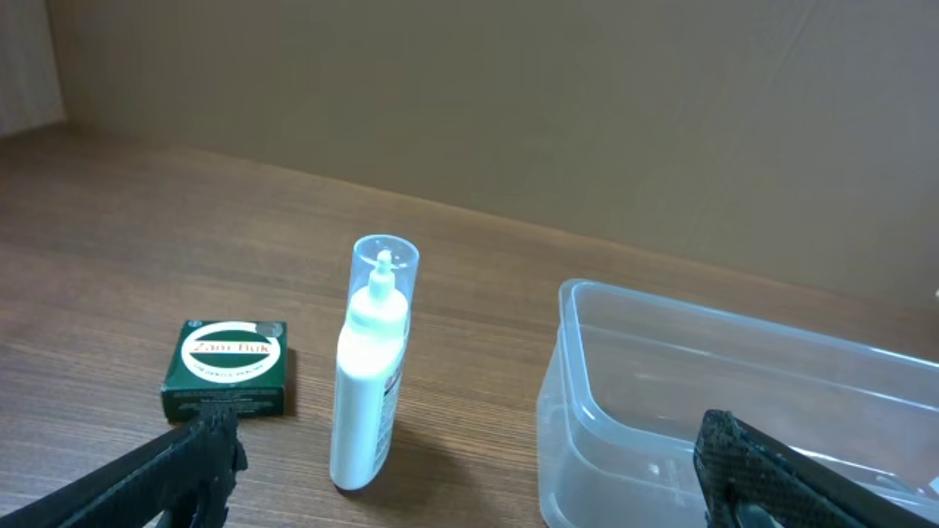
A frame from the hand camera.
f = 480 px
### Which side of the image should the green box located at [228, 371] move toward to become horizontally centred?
Right.

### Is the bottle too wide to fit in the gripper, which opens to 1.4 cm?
Yes.

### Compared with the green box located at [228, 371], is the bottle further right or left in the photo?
Right.

